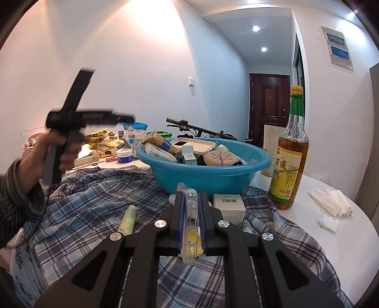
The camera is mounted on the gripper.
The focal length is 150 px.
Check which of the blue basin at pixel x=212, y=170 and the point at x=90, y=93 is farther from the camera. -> point at x=90, y=93
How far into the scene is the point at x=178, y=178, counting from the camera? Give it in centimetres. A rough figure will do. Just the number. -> 26
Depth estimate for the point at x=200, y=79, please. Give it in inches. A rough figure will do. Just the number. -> 62
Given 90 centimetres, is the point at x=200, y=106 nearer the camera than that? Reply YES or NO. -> NO
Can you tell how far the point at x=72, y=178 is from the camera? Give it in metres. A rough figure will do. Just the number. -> 0.31
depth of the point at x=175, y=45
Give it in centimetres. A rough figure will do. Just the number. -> 112
